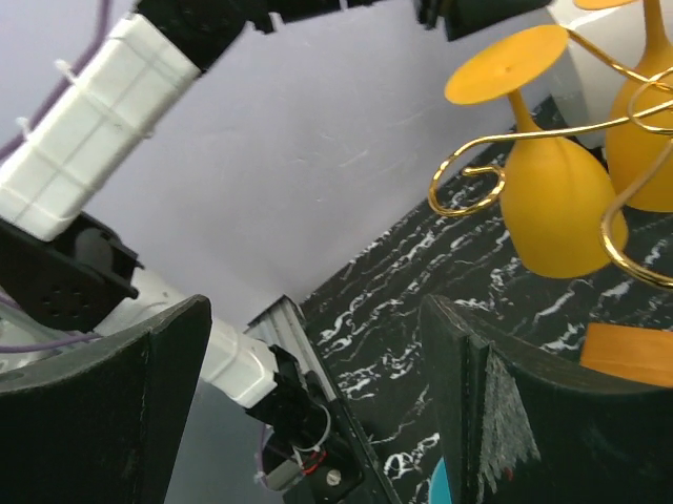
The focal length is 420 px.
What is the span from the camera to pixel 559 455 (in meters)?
0.063

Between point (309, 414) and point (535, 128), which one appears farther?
point (309, 414)

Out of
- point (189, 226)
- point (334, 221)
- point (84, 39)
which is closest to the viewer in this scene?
point (84, 39)

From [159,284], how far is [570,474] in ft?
1.312

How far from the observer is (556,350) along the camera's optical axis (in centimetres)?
46.6

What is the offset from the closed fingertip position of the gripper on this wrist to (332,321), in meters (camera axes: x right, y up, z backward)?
(0.000, -0.095, -0.555)

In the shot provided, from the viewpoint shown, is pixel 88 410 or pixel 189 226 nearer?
pixel 88 410

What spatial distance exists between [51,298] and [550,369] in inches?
14.29

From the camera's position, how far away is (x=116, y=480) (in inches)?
3.21

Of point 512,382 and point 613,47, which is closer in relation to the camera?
point 512,382

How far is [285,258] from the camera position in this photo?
0.783 meters

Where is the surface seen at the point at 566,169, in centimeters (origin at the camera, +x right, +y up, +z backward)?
(16.0, 6.0, -28.7)

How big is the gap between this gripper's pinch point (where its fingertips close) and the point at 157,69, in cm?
22.2

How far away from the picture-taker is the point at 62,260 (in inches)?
12.31

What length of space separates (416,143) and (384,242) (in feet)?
0.632

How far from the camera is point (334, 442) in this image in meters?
0.524

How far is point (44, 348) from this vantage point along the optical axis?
17.65 inches

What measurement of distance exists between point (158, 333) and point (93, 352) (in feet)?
0.053

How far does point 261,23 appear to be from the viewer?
0.275 m

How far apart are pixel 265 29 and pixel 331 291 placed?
0.531m

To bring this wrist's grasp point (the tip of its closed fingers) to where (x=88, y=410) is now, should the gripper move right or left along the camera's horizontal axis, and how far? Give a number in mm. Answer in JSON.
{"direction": "left", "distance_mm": 35}

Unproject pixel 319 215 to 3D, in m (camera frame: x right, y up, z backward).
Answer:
(-0.033, 0.074, -0.766)

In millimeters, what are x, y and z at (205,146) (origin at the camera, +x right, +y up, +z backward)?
(-206, 171, -645)

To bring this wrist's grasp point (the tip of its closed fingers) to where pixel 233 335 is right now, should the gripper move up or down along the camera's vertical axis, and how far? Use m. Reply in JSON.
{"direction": "down", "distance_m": 0.070}

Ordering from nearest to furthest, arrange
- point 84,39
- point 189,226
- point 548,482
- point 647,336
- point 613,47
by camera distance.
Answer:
point 548,482
point 647,336
point 613,47
point 84,39
point 189,226

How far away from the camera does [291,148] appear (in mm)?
692

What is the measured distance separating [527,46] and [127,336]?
274mm
